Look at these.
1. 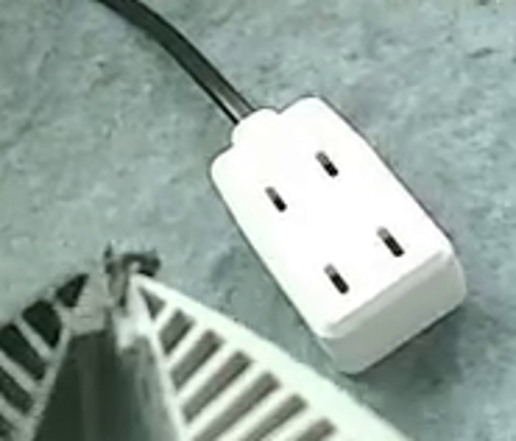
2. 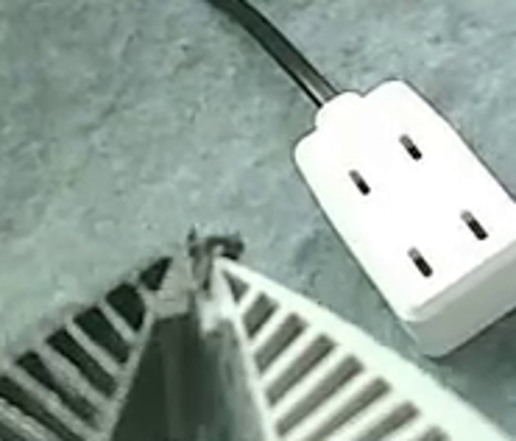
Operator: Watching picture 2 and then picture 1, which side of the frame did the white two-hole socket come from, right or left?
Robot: Right.
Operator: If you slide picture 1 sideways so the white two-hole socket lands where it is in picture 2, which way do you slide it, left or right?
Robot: Right.
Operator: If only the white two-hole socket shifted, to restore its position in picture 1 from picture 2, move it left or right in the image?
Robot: Left.
